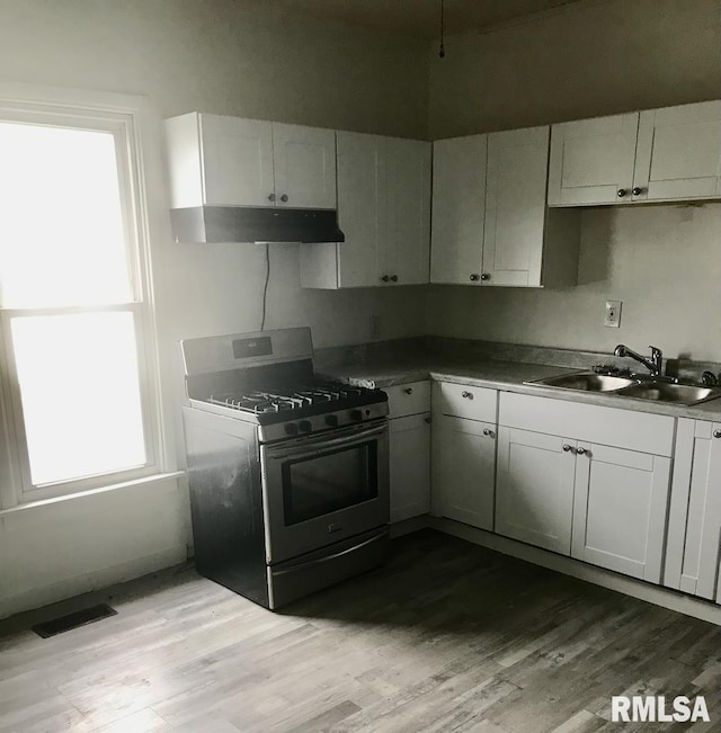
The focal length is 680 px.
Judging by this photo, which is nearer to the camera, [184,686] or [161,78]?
[184,686]

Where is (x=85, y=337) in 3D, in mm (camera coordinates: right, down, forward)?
(-1230, -131, 3035)

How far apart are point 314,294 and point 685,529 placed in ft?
7.05

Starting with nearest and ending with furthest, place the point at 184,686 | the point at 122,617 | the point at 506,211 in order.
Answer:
the point at 184,686 → the point at 122,617 → the point at 506,211

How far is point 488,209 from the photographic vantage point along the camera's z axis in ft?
11.6

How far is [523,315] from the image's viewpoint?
12.6 feet

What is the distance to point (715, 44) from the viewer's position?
2.99 metres

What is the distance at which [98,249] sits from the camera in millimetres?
3039

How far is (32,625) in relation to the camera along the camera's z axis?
2838 mm

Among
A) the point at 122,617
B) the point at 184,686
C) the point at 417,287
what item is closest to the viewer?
the point at 184,686

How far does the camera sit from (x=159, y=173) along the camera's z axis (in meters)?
3.11

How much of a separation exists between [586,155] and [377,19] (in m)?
1.40

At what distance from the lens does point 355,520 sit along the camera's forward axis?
3.12 metres

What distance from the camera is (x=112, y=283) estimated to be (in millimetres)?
3098

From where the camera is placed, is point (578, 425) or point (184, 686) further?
point (578, 425)

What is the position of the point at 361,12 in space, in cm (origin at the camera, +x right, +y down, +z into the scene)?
(0, -184, 354)

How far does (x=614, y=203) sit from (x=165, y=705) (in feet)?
8.99

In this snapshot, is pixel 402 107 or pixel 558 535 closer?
pixel 558 535

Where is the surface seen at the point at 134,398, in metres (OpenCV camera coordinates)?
(-1.07, 0.15, 3.21)

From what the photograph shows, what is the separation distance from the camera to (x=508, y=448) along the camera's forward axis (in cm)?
327

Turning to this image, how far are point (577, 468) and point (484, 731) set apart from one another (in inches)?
49.1

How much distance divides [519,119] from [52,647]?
3419 millimetres

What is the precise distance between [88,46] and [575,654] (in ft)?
10.3
